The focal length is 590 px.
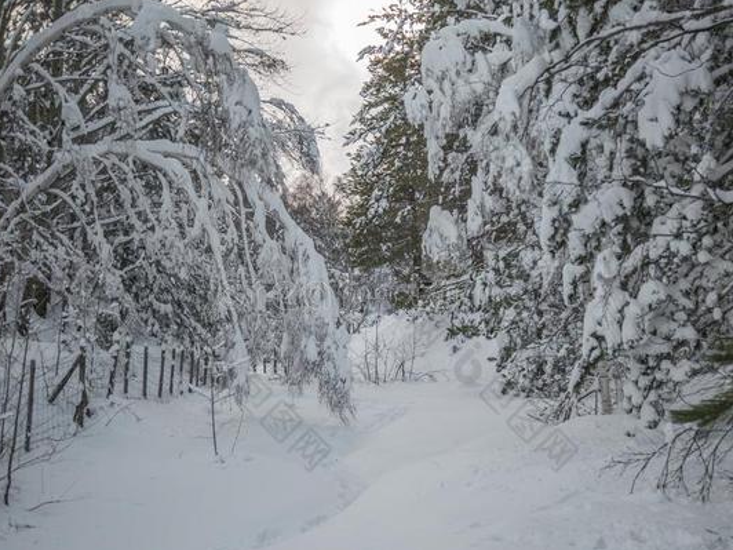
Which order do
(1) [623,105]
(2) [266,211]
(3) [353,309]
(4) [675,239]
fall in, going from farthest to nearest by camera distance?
(3) [353,309] > (2) [266,211] > (1) [623,105] > (4) [675,239]

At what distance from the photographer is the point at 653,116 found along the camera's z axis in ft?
14.7

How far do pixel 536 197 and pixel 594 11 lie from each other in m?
2.97

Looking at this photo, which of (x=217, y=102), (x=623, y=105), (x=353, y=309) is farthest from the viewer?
(x=353, y=309)

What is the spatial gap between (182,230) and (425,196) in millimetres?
7903

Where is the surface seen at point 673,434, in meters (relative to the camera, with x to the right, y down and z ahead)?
(2.40, 1.25, 4.59)

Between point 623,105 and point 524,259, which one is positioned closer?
point 623,105

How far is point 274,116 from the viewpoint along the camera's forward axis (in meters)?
8.75

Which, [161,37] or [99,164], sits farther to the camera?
[99,164]

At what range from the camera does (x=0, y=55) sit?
25.9ft

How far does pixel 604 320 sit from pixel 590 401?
29.0 feet

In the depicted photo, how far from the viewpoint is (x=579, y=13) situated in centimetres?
535

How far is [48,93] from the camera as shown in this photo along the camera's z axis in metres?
10.5

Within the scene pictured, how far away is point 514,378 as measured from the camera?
1052 centimetres

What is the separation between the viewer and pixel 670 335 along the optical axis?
4695mm

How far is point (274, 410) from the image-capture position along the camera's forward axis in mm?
13194

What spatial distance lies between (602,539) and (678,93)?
3.51 meters

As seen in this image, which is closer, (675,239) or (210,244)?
(675,239)

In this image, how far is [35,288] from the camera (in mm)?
13390

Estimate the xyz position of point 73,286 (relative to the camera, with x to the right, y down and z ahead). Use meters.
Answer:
(-3.81, 0.14, 7.86)

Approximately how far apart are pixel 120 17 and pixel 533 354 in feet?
31.9

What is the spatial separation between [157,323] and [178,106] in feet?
22.5

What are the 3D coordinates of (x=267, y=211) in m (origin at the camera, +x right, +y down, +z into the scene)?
(-1.28, -0.82, 7.78)
